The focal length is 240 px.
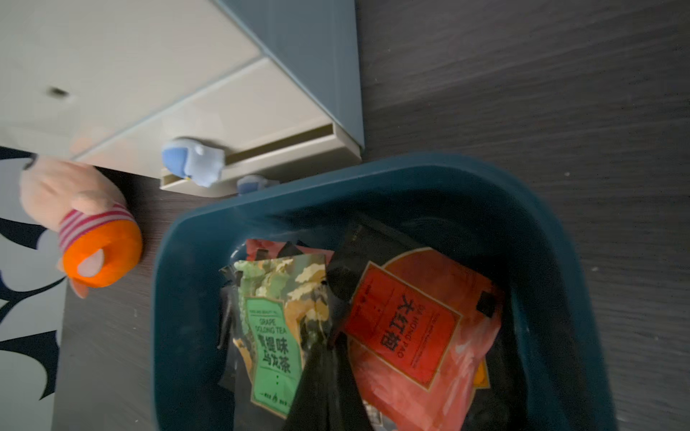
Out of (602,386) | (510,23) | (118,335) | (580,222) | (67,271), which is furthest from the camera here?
(118,335)

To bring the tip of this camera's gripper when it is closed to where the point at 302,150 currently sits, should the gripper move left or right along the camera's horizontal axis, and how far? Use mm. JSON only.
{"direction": "left", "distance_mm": 20}

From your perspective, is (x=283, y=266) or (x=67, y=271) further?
(x=67, y=271)

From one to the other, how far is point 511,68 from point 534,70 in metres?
0.011

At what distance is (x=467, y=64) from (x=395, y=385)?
0.173 metres

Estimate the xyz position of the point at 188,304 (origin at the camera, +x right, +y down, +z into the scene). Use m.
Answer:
(-0.115, 0.064, 0.189)

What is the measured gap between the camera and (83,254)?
251 mm

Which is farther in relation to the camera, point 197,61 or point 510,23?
point 510,23

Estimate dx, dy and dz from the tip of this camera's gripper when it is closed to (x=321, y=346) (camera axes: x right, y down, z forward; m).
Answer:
(-0.005, -0.010, -0.014)

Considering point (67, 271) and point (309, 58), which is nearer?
point (309, 58)

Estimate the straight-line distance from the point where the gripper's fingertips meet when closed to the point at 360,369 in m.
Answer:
0.018

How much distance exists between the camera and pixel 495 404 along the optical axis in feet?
0.362

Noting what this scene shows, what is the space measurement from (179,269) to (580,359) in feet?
0.717

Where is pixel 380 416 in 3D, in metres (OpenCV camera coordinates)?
(0.012, 0.049, 0.063)

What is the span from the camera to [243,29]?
72mm

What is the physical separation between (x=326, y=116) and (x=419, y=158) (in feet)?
0.172

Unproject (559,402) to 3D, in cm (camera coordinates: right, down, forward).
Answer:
(8.9, 6.8, 9.5)

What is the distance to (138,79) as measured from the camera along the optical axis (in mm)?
87

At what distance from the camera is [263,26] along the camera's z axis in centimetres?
8.1

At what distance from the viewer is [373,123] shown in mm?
176

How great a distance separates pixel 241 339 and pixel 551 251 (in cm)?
12.5

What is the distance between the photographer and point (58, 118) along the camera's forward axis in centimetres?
10.7

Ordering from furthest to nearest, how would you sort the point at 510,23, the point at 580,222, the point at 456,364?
the point at 510,23
the point at 580,222
the point at 456,364

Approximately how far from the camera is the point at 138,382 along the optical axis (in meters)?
0.303

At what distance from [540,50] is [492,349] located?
152 millimetres

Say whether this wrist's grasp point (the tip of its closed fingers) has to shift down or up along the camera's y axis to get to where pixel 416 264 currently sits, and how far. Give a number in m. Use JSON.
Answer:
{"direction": "up", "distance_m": 0.030}

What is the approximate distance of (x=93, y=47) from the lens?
7.3cm
